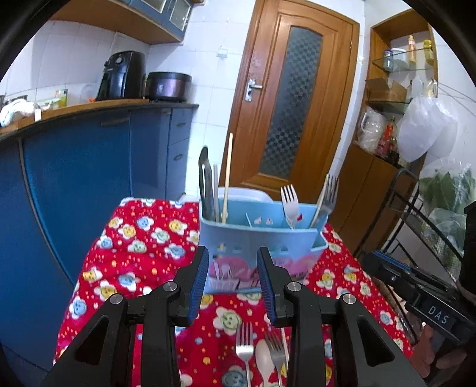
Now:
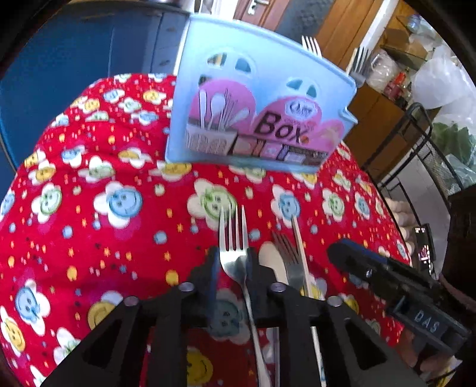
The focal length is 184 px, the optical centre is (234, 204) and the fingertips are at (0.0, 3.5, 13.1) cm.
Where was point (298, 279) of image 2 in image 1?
[281, 358]
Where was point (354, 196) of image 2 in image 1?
[336, 291]
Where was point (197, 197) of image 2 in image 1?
[218, 318]
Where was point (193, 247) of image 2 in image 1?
[217, 345]
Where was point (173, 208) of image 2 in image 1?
[205, 325]
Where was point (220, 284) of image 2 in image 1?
[233, 362]
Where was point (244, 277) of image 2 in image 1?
[246, 359]
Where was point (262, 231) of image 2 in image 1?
[258, 333]
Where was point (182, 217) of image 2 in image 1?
[210, 329]
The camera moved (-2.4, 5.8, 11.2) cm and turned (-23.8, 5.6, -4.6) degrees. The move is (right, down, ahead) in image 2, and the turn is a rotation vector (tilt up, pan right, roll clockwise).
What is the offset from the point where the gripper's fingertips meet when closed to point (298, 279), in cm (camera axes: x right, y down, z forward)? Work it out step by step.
Same point in image 1: (281, 358)
Lens distortion: too large to triangulate
Depth by eye: about 13.1 cm
Right of the camera: about 5.1 cm
Down from the camera: about 6.0 cm
Offset = (right, down, depth) - fingertips = (5.1, 6.0, 13.1) - (0.0, 3.5, 13.1) = (5.1, 2.5, 0.0) cm
Between the fingers? no
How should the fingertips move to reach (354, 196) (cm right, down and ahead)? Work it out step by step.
Same point in image 1: (336, 291)
Lens distortion: significant, but it mostly cancels in the depth
Corrected for the turn = (336, 291) rotated by (23.8, -5.6, 4.6) degrees = (301, 213)
Parallax in x = 301 - 354 = -53 px
Pixels from centre = 301 - 234 = 67 px
Depth = (focal length * move right - pixels from centre * move ahead) / parallax = (184 * (-2.4) - 67 * 11.2) / (-53) = (-441.6 - 750.4) / (-53) = -1192 / (-53) = 22.5 cm
Right of the camera: about 17.4 cm
Down from the camera: about -1.1 cm
Offset = (right, down, depth) - fingertips = (17.4, -1.1, 22.5) - (0.0, 3.5, 13.1) = (17.4, -4.6, 9.4) cm
Between the fingers? no
